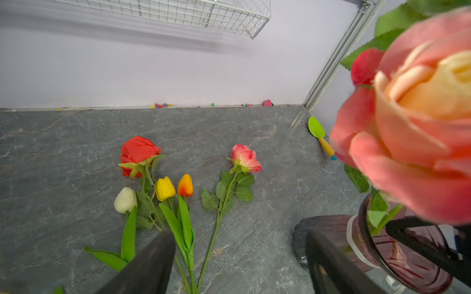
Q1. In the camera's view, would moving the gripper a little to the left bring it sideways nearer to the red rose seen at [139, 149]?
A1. yes

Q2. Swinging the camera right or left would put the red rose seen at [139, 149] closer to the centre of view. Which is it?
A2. left

